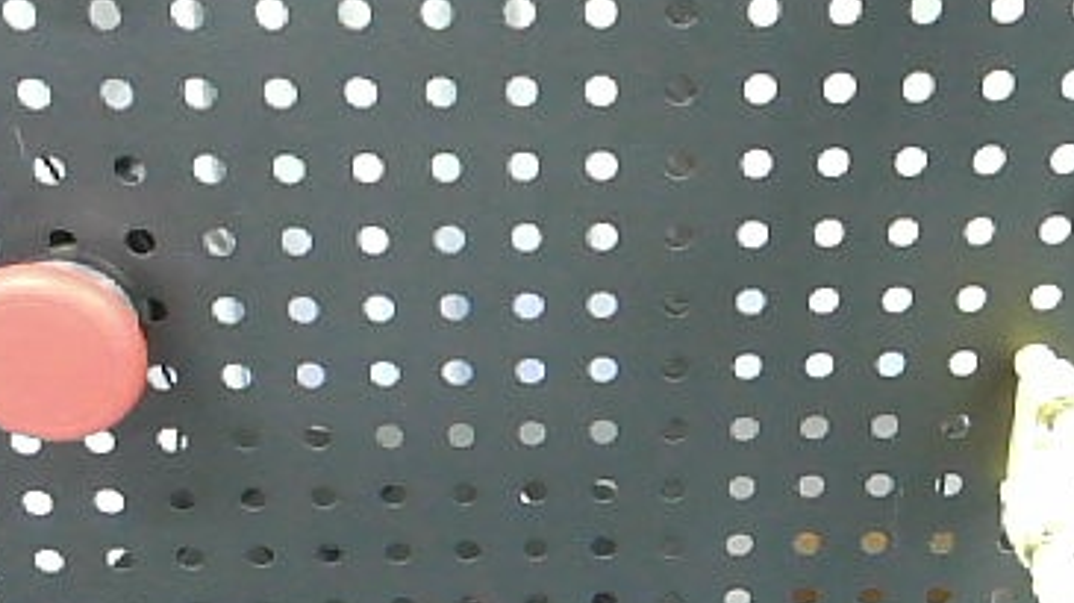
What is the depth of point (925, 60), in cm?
28.5
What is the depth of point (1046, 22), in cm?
28.3
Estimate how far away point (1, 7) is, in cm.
27.7
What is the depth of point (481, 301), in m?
0.308
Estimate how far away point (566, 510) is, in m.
0.331
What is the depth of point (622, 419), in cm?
32.2
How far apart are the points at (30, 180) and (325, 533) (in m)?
0.099
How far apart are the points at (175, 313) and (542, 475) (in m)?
0.087
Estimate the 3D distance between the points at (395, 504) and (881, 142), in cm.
13.4
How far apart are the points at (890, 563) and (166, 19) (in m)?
0.198
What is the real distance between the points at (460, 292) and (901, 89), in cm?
10.0
